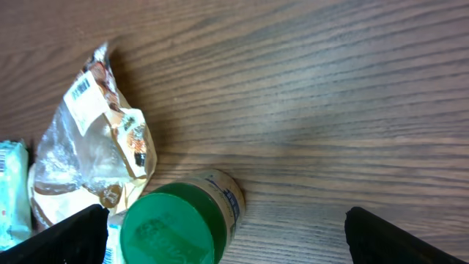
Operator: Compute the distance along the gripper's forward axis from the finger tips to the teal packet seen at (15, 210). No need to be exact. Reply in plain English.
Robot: Ignoring sideways offset, the teal packet seen at (15, 210) is ahead of the fingertips along the gripper's axis by 0.13 m.
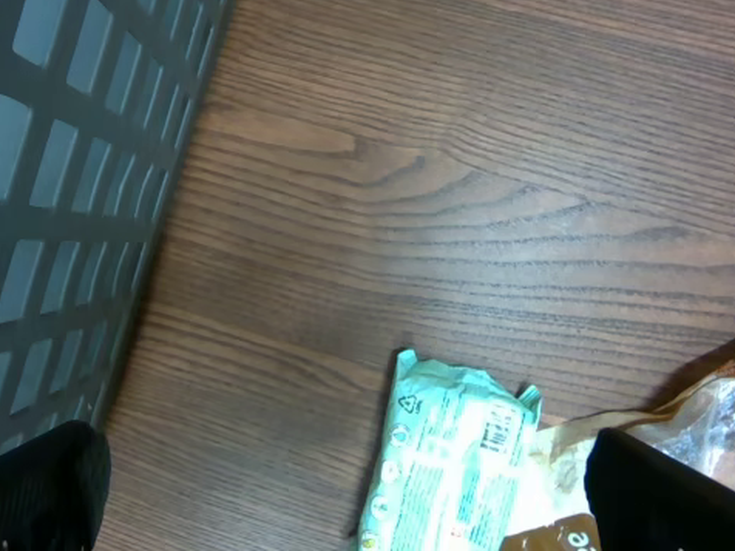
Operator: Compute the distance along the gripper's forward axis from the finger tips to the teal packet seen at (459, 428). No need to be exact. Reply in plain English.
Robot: Ignoring sideways offset, the teal packet seen at (459, 428) is ahead of the fingertips along the gripper's axis by 0.13 m.
